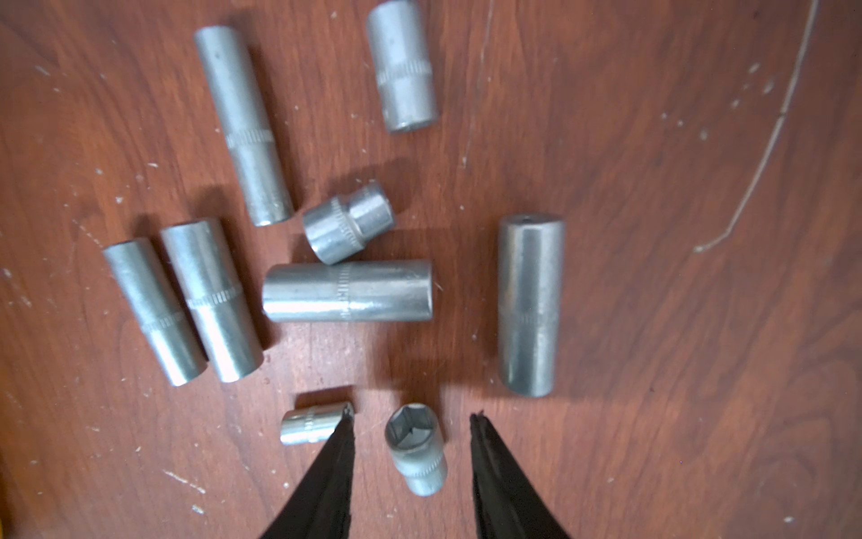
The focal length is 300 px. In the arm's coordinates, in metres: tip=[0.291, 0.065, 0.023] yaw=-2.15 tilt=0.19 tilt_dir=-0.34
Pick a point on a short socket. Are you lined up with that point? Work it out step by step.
Short socket: pixel (416, 455)
Where the gripper would land: (421, 438)
Offset right in the picture ≈ -0.001 m
Offset up in the picture ≈ -0.003 m
Picture right, in the arm's axes = (cos(yaw), sin(yaw)) = (cos(-2.15), sin(-2.15)) = (-0.547, -0.837)
Picture up, in the arm's axes = (-sin(yaw), cos(yaw)) = (0.837, -0.547)
Move = offset right × picture right + offset up × picture up = -0.001 × (-0.547, -0.837) + (-0.003) × (0.837, -0.547) = (-0.002, 0.002) m
Target = tip + move = (0.291, 0.065) + (-0.002, 0.002) = (0.289, 0.067) m
Length of the move = √((-0.002)² + 0.002²) = 0.003 m
Lined up (within 0.02 m)? 0.003 < 0.02, so yes
